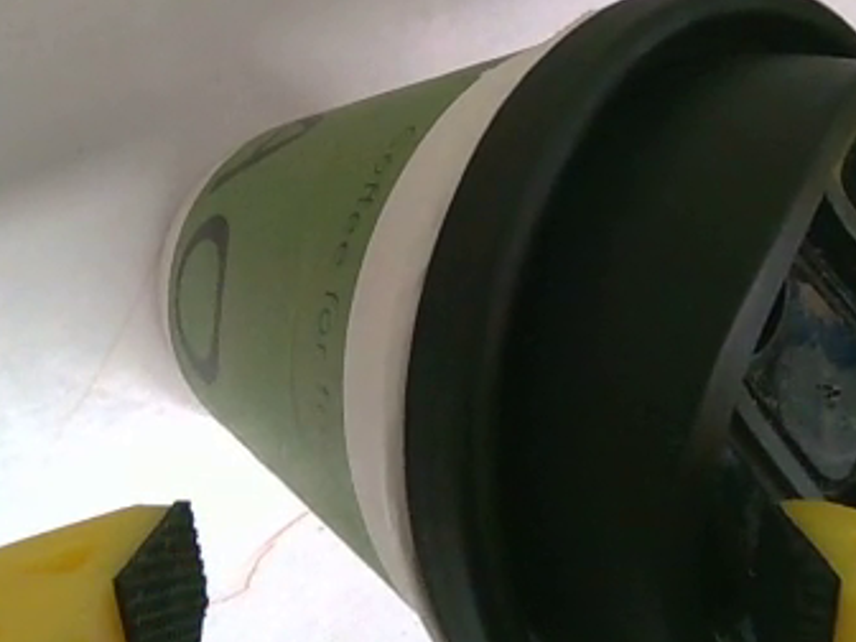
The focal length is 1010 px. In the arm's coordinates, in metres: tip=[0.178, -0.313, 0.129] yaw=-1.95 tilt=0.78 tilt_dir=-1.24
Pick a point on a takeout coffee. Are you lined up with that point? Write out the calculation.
Takeout coffee: pixel (309, 335)
Spot straight below the gripper: (474, 552)
Error right in the image ≈ -0.003 m
Error up in the image ≈ 0.017 m
Image right, in the arm's axes = (cos(yaw), sin(yaw)) = (cos(-1.95), sin(-1.95)) = (-0.370, -0.929)
Image up, in the arm's axes = (-sin(yaw), cos(yaw)) = (0.929, -0.370)
Move = error right · image right + error up · image up = -0.003 · (-0.370, -0.929) + 0.017 · (0.929, -0.370) = (0.017, -0.004) m
Goal = tip + move = (0.178, -0.313) + (0.017, -0.004) = (0.195, -0.317) m
Distance to move = √(0.017² + (-0.004)²) = 0.017 m
Lined up (within 0.02 m)? 0.017 < 0.02, so yes
